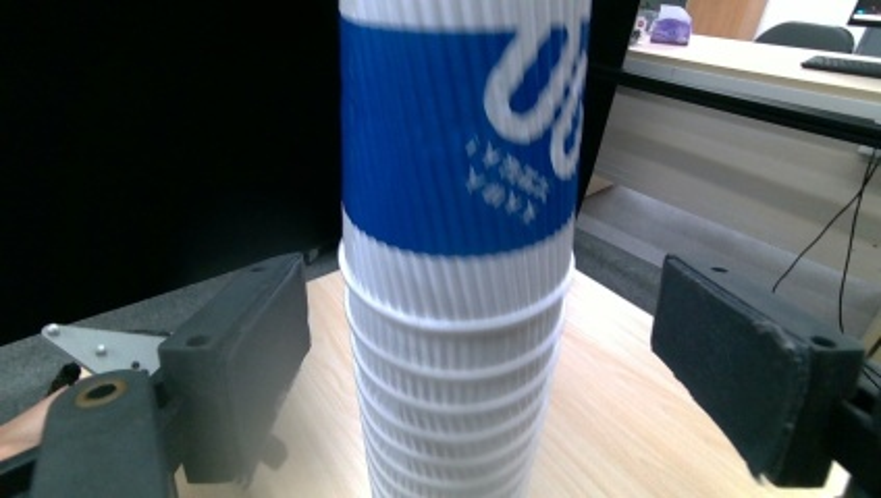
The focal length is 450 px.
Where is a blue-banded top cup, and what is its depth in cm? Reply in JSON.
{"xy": [458, 133], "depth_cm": 9.7}
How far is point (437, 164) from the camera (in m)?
0.101
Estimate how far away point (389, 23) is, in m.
0.091
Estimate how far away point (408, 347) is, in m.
0.128
